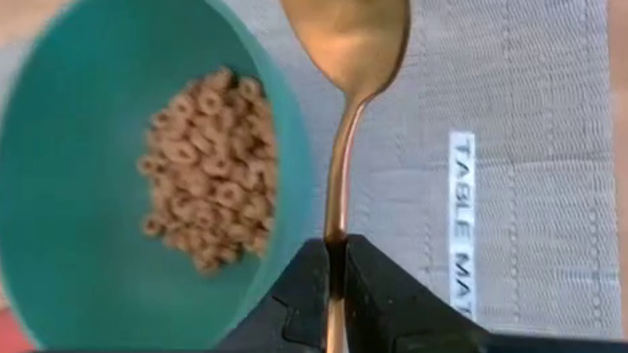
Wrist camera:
How far away does the gold spoon at pixel (x=340, y=23) sit from the point where this was shot (mm)? Leave out the unit. -> 96
Checking: how far is the surface at (x=50, y=312) from my camera right now (mm)? Leave out the unit. -> 174
is the surface at (x=515, y=116) nearer to camera compared to the surface at (x=116, y=198)
Return a boolean. -> True
depth from camera for the surface at (x=31, y=19)
(Unit: mm) Leave out the unit. -> 302
